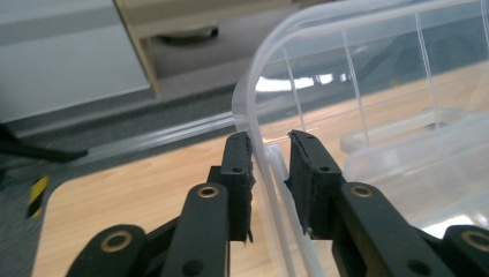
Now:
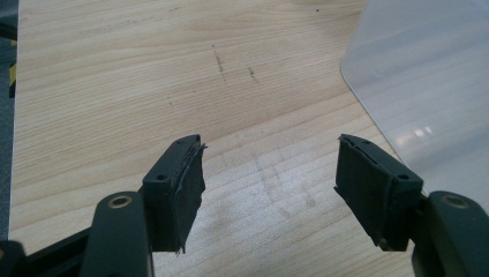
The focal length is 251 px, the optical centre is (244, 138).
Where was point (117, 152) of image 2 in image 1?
out of view
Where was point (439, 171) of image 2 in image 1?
out of view
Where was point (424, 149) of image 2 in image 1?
out of view
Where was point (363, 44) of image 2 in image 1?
out of view
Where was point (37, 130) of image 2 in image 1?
out of view
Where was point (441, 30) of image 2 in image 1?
out of view
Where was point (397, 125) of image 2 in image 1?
out of view
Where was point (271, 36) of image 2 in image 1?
out of view
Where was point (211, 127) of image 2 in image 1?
out of view
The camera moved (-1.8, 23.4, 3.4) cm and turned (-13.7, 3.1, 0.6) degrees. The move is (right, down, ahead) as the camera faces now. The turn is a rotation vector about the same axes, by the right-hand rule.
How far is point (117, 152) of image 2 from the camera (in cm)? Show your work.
In image 1: out of view, so can't triangulate
Depth ≈ 16.2 cm
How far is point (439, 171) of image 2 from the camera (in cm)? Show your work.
In image 1: out of view, so can't triangulate
Depth ≈ 15.3 cm
